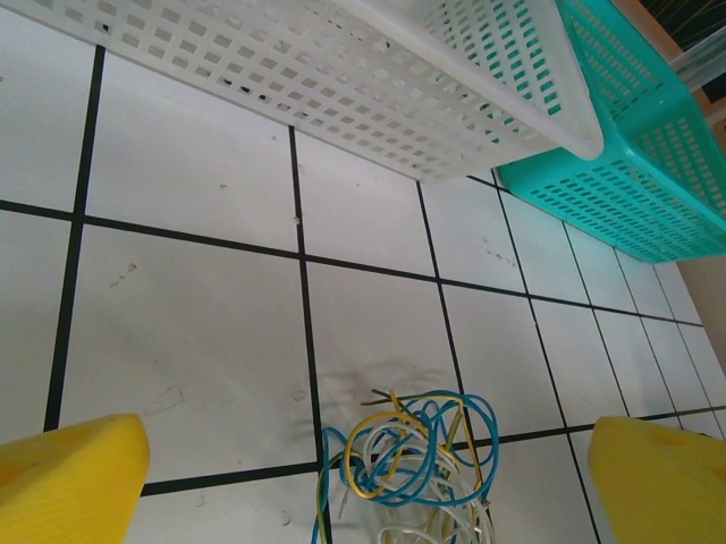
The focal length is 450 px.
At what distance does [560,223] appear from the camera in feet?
1.42

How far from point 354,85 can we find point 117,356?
15.4 centimetres

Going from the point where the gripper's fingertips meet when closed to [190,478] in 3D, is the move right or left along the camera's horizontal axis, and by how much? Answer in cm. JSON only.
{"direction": "left", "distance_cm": 6.3}

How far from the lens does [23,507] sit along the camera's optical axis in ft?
0.20

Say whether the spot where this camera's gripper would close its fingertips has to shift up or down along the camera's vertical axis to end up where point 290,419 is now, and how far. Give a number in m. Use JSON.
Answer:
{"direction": "down", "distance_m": 0.028}

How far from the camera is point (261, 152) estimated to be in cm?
24.1

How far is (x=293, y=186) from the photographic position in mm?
246

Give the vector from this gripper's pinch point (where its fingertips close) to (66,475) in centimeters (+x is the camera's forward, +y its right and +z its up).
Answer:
(-2.4, -4.8, 0.2)

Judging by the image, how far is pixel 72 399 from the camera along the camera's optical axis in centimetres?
14.9

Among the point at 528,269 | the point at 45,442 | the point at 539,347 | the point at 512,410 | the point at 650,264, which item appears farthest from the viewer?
the point at 650,264

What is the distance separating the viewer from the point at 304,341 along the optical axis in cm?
21.2

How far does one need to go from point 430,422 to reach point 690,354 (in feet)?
1.50

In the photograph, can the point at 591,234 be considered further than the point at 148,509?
Yes

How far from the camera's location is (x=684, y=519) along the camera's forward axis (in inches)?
2.71

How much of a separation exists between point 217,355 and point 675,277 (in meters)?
0.62

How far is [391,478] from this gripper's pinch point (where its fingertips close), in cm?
12.4

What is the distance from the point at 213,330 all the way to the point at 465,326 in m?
0.16

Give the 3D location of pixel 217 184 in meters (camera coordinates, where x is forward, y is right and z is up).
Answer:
(0.217, -0.069, 0.044)

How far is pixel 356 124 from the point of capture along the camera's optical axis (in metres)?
0.24

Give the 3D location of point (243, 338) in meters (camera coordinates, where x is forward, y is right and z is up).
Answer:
(0.194, -0.051, -0.028)

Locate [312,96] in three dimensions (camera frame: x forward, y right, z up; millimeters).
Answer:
(223, -24, 89)

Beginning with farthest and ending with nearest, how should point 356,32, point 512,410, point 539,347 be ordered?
point 539,347 > point 512,410 > point 356,32

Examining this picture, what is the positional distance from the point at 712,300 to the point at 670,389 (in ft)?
0.89

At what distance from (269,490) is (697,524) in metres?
0.15

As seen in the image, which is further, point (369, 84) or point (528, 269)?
point (528, 269)

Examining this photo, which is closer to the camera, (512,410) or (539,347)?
(512,410)

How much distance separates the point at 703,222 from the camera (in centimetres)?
40.4
